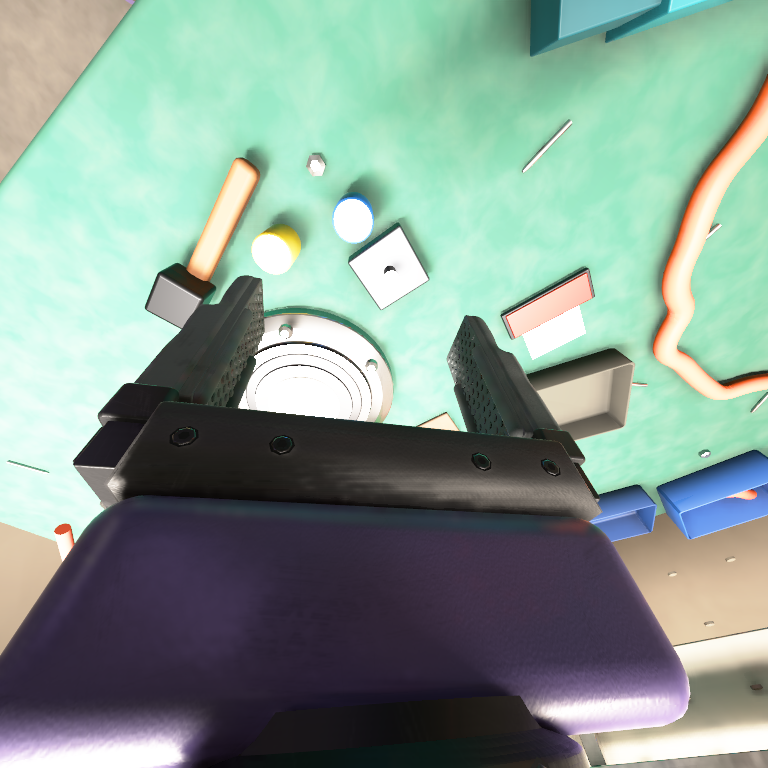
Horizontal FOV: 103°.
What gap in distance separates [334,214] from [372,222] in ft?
0.136

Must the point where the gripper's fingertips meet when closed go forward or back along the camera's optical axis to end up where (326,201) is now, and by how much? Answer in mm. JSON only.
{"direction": "forward", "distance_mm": 221}

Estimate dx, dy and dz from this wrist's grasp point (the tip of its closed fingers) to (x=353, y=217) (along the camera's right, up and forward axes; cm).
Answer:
(-2.4, 15.1, 18.0)

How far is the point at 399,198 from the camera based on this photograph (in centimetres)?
37.3

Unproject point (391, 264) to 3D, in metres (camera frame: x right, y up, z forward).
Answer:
(0.010, 0.154, 0.392)

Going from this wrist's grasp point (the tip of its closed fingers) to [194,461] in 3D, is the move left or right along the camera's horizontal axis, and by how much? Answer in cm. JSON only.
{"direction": "left", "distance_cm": 2.4}

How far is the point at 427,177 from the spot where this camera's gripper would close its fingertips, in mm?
309

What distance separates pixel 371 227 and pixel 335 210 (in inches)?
1.64

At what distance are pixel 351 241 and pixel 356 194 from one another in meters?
0.054

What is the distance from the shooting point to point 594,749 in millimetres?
801

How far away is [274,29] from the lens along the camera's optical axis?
0.286m

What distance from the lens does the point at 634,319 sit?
490 millimetres

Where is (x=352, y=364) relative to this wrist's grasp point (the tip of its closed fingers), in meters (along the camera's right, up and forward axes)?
(-0.039, 0.000, 0.318)

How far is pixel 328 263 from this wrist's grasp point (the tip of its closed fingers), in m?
0.303

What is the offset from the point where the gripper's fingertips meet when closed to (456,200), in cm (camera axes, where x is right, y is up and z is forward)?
(10.0, 19.8, 22.7)

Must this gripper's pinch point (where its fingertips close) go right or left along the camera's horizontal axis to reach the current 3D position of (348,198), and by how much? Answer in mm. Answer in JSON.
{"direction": "left", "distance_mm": 28}

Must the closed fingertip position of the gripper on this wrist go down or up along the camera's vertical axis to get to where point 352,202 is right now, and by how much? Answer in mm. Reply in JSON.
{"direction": "up", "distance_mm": 162}

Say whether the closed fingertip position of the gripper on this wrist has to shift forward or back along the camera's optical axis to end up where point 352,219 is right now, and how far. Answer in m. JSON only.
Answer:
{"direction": "forward", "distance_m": 0.181}

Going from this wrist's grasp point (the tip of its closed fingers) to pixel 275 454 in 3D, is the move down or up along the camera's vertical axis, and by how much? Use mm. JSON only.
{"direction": "down", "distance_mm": 44}

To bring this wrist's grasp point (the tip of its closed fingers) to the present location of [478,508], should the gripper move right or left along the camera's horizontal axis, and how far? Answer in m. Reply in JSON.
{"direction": "right", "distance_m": 0.028}
